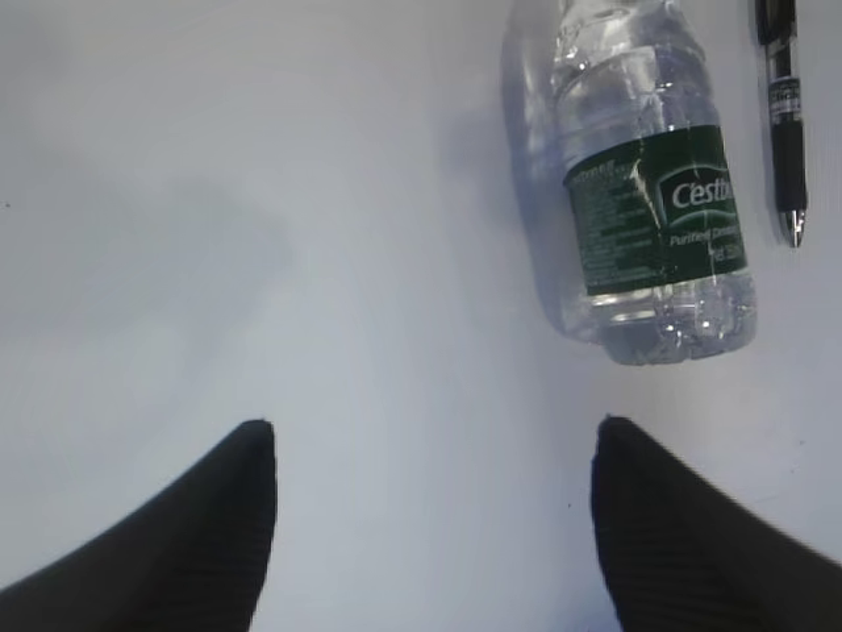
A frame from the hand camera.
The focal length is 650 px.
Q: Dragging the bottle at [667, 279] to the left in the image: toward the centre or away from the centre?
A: Toward the centre.
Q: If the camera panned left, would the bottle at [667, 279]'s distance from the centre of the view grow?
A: Yes.
